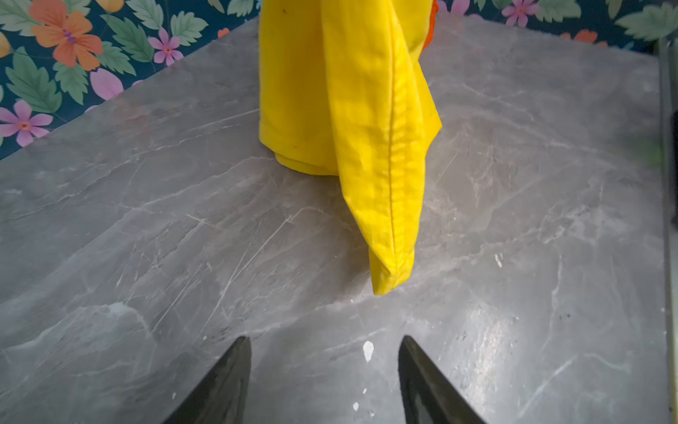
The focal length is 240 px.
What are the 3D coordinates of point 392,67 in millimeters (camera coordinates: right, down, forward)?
(33, -67, 115)

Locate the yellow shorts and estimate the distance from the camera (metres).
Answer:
(349,92), 0.125 metres

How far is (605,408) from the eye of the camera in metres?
0.168

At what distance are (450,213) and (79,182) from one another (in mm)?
448

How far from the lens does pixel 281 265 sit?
23.1cm

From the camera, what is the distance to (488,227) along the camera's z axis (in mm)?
244

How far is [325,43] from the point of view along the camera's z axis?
12.1cm

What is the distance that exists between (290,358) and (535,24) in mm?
738

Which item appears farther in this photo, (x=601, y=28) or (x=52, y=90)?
(x=601, y=28)

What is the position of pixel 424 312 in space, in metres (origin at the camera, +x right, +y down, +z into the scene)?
(0.086, 0.079, 0.205)

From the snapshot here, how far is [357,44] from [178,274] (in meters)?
0.237

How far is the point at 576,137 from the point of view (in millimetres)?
305

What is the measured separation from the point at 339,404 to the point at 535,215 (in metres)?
0.260

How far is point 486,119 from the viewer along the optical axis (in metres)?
0.328

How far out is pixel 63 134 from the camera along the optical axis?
346 mm

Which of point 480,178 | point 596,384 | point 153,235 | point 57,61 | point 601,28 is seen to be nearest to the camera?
point 596,384

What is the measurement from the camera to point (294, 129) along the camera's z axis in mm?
235

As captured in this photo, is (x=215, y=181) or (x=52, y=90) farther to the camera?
(x=52, y=90)
